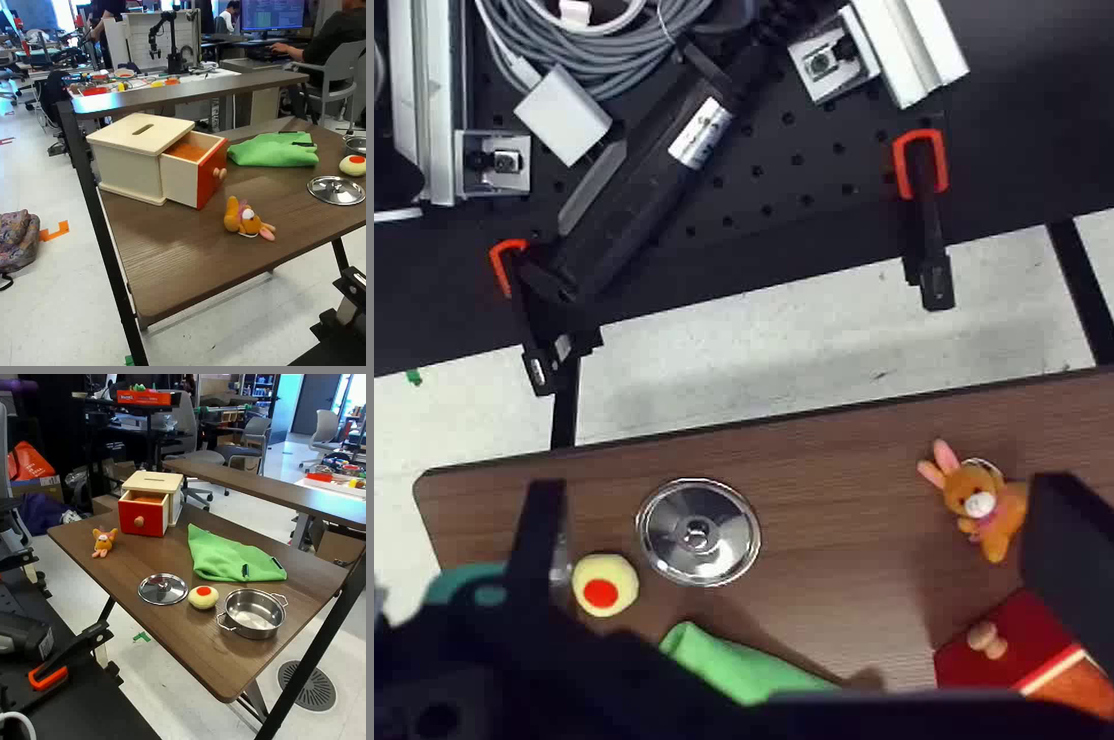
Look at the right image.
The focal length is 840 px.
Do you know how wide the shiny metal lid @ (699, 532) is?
9.7cm or so.

